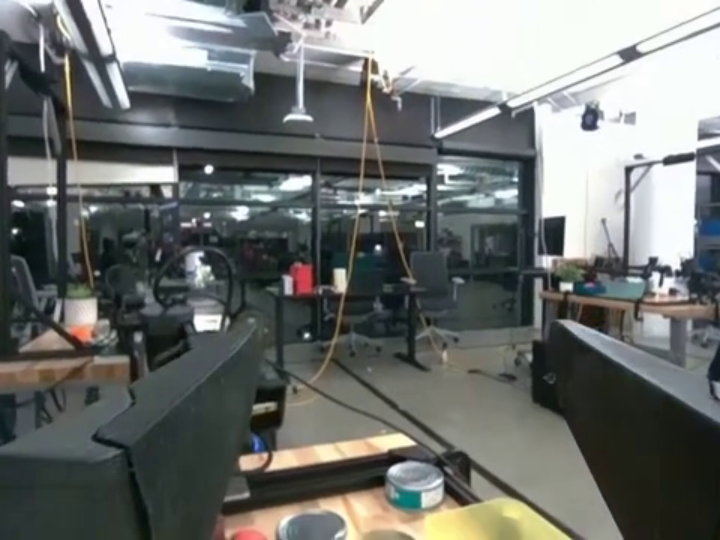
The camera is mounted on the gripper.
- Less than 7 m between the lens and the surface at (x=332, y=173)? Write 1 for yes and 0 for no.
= 1
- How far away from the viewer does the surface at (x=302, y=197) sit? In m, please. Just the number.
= 5.11
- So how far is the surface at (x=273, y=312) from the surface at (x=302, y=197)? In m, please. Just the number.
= 1.22
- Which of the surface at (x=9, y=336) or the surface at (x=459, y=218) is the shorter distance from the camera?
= surface at (x=9, y=336)
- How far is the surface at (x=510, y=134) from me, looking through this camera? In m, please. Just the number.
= 5.73
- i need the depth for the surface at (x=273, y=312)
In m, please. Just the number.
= 4.98
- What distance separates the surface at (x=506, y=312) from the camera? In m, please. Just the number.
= 5.82
